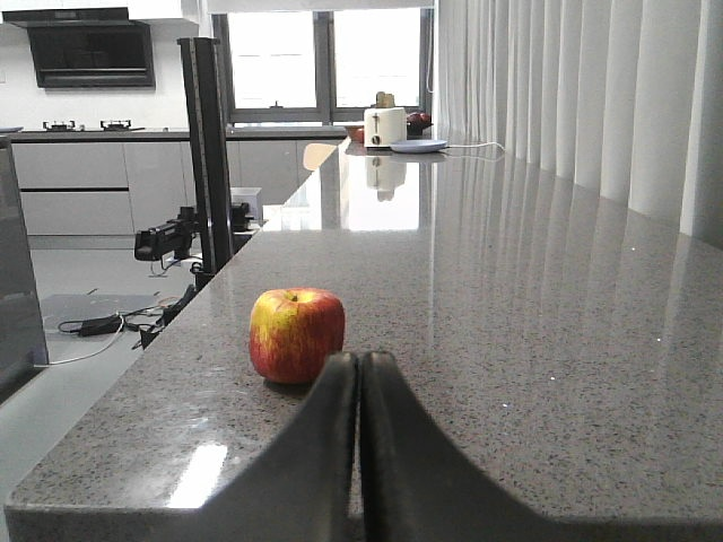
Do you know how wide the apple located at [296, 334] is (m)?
0.069 meters
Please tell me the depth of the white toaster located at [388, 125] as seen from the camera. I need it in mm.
2334 millimeters
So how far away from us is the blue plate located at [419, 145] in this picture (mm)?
2182 millimeters
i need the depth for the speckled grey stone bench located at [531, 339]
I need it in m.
0.493 meters
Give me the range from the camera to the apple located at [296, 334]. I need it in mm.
391 millimeters
